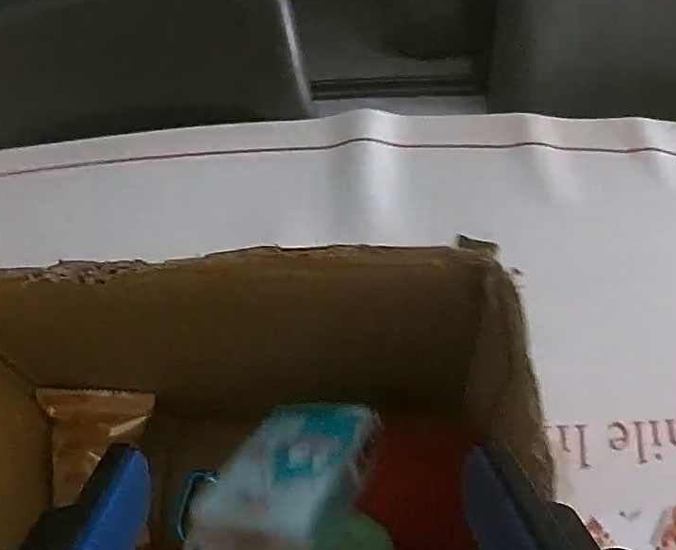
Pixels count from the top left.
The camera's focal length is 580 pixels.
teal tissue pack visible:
Yep
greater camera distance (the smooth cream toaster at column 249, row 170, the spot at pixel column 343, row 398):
Not in frame
